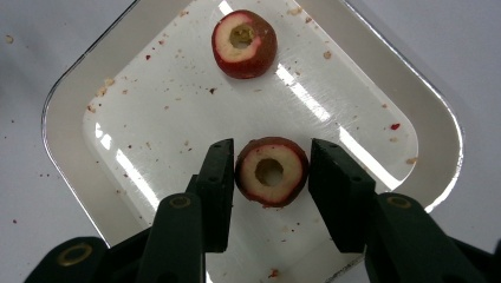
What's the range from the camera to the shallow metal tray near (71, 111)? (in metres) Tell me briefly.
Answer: 0.137m from the camera.
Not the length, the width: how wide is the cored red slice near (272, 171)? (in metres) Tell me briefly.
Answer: Roughly 0.024m.
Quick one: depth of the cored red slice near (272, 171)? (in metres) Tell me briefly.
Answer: 0.088m or so.
